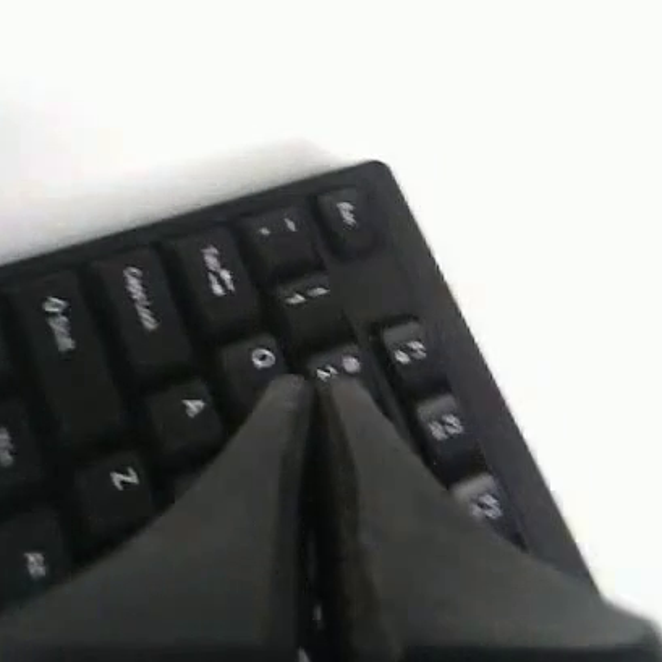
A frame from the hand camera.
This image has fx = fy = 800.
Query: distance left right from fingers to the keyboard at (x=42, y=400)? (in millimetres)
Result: Left: 58 mm.
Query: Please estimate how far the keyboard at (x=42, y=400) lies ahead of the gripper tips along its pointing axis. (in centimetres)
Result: Around 5.2 cm.
